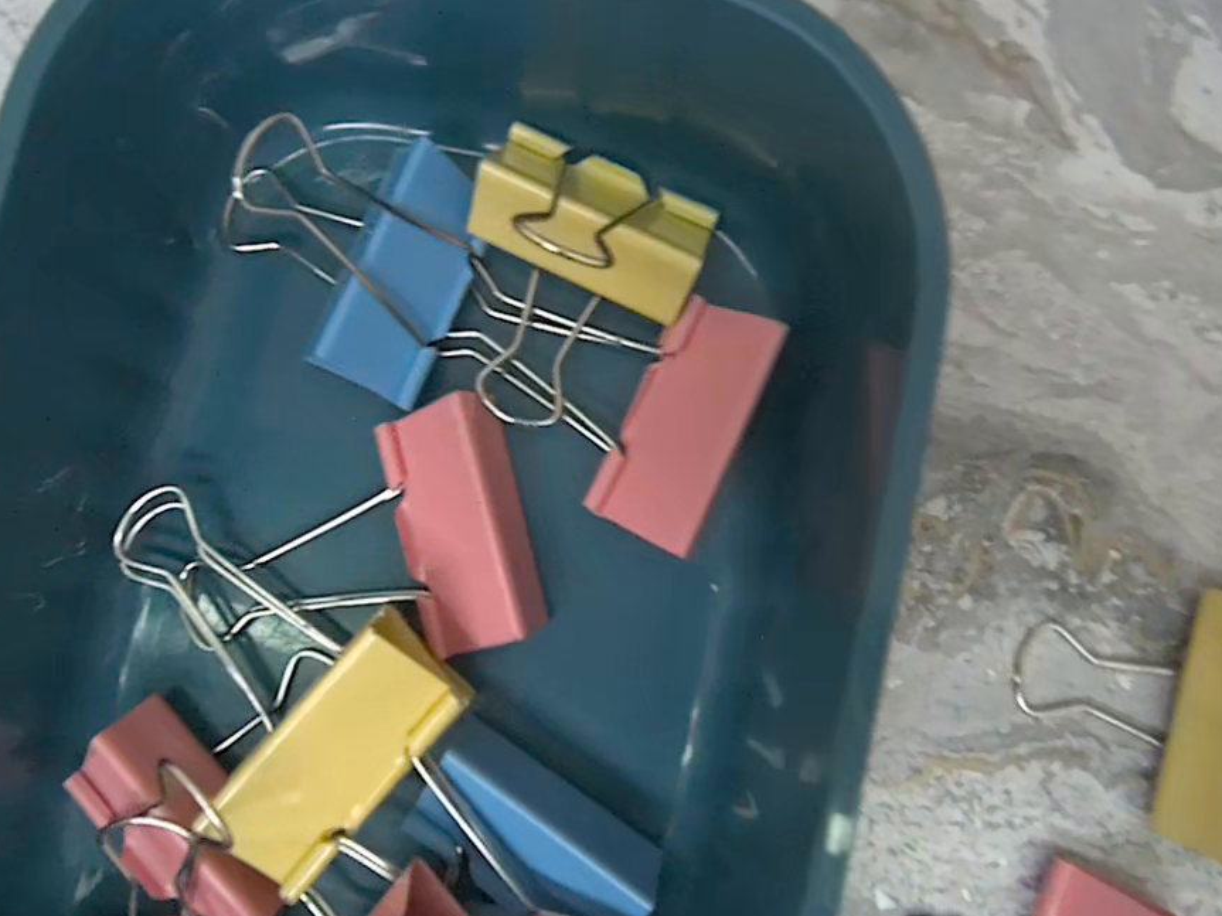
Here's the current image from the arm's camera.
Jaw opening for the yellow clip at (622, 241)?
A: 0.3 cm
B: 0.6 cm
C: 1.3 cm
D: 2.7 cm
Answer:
D
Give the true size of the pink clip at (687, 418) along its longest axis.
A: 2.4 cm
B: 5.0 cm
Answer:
B
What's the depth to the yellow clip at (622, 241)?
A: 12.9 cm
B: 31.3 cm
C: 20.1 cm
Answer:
C
